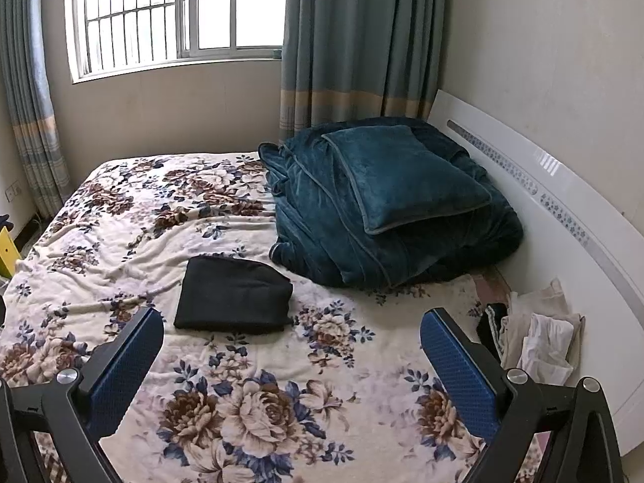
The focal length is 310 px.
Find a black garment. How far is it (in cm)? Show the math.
Position in the image: (234, 294)
Opposite edges: (180, 290), (290, 298)
Apparent size = √((290 - 180)² + (298 - 290)²) = 110 px
Physical size ≈ 30.9 cm
Depth = focal length · physical size / apparent size = 310 · 30.9 / 110 = 87.1 cm
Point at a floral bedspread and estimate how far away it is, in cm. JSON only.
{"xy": [244, 382], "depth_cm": 64.0}
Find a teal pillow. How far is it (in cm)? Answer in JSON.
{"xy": [394, 201], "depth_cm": 80.8}
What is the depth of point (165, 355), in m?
0.67
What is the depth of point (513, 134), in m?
0.95
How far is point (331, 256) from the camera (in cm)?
86.4
